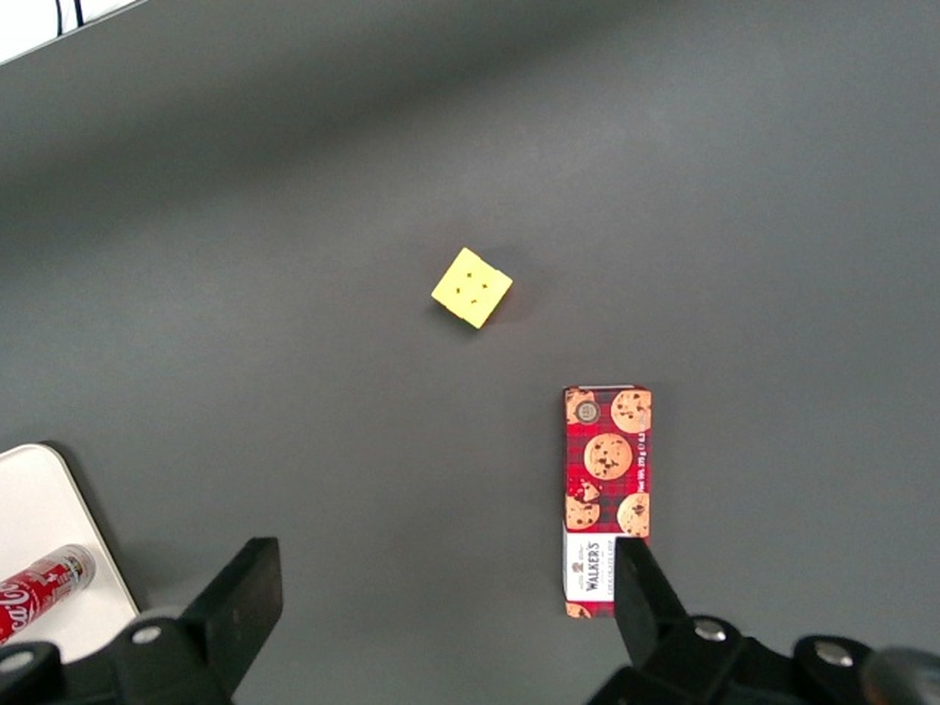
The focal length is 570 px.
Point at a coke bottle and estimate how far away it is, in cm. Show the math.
Location: (44, 592)
Edges: (25, 569), (51, 606)
Size in pixels = √((51 − 25)² + (606 − 569)²) = 45 px
True size ≈ 4.7 cm
Depth = focal length × true size / size in pixels = 570 × 4.7 / 45 = 59.5 cm
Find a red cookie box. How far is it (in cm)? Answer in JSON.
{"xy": [605, 501], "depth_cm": 57.0}
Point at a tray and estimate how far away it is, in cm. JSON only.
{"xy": [52, 514], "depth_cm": 62.7}
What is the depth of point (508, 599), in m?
0.626
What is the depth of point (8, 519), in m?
0.629
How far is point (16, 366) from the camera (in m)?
0.613
